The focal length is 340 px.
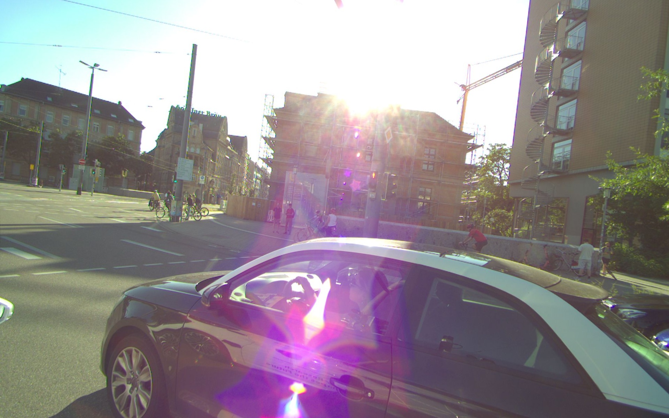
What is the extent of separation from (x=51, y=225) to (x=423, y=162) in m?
36.1

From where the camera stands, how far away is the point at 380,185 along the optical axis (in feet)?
36.0

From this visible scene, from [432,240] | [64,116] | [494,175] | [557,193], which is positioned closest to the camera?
[432,240]

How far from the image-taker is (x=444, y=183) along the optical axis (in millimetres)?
34639

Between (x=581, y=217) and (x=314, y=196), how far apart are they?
23.4 metres

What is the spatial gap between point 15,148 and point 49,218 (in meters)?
63.5

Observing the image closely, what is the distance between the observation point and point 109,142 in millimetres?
67769

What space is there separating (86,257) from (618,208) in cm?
2986

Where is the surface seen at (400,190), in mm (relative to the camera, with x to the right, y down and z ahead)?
(6662, -2767, 35753)

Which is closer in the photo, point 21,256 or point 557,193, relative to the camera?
point 21,256

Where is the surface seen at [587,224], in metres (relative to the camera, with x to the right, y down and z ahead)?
(21.78, 0.53, 29.82)

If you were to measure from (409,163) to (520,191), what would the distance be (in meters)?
14.5

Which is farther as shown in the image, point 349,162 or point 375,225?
point 349,162

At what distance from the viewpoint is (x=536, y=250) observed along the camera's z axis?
57.5ft

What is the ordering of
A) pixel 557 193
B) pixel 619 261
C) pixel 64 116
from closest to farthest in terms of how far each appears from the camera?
pixel 619 261, pixel 557 193, pixel 64 116

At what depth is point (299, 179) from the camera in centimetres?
2648

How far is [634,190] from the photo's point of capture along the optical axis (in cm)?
861

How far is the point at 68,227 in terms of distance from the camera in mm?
12497

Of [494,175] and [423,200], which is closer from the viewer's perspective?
[423,200]

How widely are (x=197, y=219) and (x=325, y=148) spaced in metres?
16.2

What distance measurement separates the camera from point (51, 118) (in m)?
68.8

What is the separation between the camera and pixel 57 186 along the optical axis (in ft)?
185

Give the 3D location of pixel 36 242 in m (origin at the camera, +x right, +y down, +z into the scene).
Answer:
(-7.71, 0.60, 8.83)
